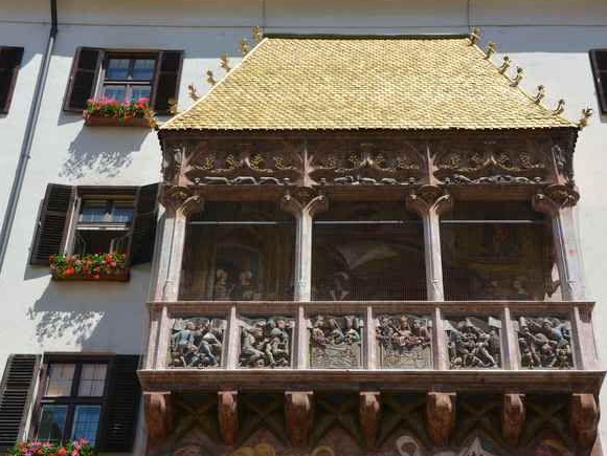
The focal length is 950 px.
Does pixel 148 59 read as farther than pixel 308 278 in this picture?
Yes

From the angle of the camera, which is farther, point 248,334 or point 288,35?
point 288,35

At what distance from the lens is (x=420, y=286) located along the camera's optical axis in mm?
15041

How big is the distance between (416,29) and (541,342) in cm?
823

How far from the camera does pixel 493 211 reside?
608 inches

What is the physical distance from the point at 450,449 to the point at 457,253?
148 inches

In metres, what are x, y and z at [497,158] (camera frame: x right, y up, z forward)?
(2.99, 1.07, 14.57)

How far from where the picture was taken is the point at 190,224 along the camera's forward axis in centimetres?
1521

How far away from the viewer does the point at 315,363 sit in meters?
12.6

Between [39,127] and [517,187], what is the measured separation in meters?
8.51

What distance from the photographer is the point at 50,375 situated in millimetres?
14172

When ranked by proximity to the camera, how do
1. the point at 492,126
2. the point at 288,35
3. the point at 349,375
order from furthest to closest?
the point at 288,35, the point at 492,126, the point at 349,375

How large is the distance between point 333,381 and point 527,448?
9.11 ft

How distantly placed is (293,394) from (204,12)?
937 centimetres

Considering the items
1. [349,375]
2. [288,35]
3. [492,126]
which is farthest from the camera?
[288,35]

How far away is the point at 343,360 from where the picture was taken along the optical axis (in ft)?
41.6

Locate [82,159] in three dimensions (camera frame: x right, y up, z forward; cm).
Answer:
(-384, 118, 1664)

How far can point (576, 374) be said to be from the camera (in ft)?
40.4

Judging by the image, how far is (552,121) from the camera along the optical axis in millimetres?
14794

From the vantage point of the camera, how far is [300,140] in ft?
48.6

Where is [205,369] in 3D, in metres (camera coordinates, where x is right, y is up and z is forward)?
(-1.28, -1.85, 12.54)

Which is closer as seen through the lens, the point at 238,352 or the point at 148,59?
the point at 238,352

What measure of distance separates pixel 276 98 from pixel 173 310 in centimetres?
446
